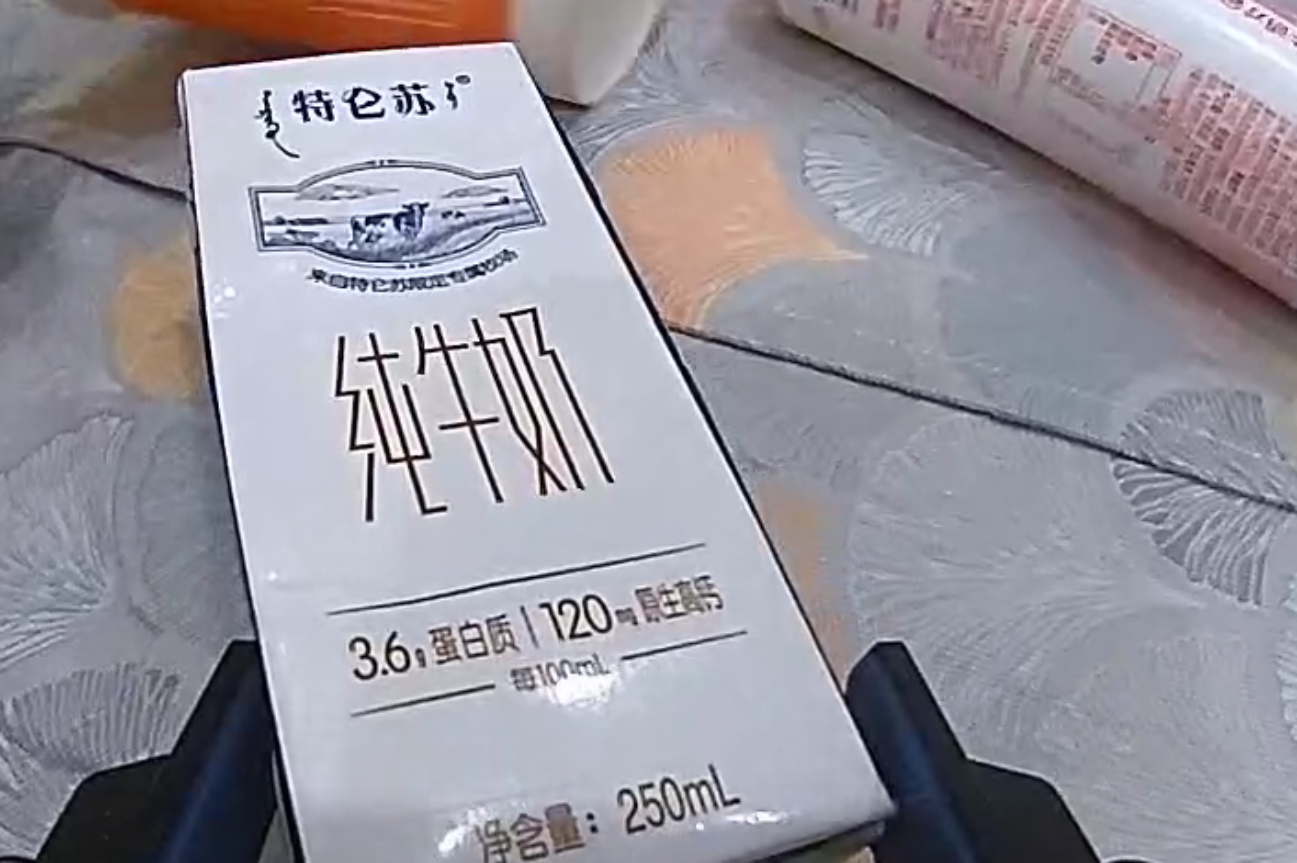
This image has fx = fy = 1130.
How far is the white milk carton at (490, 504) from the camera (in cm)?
11.9
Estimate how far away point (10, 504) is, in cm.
16.8
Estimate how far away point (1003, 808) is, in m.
0.087
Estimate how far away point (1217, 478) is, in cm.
15.6
